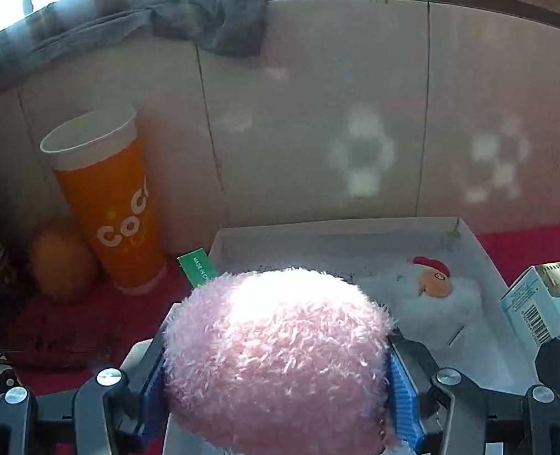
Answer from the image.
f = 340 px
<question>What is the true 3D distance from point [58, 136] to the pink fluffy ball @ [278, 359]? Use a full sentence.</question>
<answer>The real-world distance between point [58, 136] and the pink fluffy ball @ [278, 359] is approximately 10.9 inches.</answer>
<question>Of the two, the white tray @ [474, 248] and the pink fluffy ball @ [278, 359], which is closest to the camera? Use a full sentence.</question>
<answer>Looking at the white tray @ [474, 248] and the pink fluffy ball @ [278, 359], what sits nearer the lens is the pink fluffy ball.</answer>
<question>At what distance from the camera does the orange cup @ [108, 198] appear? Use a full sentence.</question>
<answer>The orange cup @ [108, 198] appears at a camera distance of 9.7 inches.</answer>
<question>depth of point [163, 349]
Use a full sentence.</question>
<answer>The camera sees point [163, 349] at a depth of 3.5 inches.</answer>
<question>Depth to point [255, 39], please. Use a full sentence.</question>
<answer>By my estimate, point [255, 39] is 9.2 inches from the camera.</answer>
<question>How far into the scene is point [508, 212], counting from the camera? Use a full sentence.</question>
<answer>Measured from the camera, point [508, 212] is 13.6 inches away.</answer>
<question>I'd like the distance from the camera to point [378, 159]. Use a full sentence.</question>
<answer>The z-distance from the camera to point [378, 159] is 12.2 inches.</answer>
